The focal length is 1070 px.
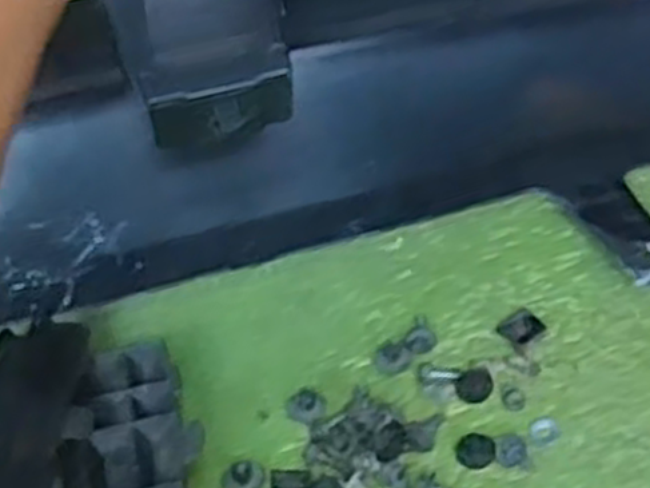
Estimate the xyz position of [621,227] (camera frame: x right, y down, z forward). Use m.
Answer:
(0.164, -0.009, 0.576)

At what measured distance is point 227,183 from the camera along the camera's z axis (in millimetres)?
627

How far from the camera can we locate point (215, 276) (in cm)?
62.5

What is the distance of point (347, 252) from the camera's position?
24.77 inches

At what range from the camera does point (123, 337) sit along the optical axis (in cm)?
59.4

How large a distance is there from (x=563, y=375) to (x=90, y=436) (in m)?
0.239

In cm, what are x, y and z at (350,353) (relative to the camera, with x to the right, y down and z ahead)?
(1.4, 5.9, 57.2)

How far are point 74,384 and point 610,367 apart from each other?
10.76 inches

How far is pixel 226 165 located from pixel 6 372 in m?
0.170

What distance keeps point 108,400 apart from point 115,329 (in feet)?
0.207

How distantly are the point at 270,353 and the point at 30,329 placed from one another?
0.125 metres

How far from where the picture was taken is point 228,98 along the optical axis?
1.623 ft

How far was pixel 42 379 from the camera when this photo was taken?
54.8 centimetres

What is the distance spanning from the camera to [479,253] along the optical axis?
1.994 ft

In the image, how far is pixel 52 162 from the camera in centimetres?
63.0

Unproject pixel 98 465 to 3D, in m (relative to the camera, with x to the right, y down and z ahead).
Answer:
(-0.108, 0.107, 0.523)

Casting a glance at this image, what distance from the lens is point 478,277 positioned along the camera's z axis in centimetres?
59.7
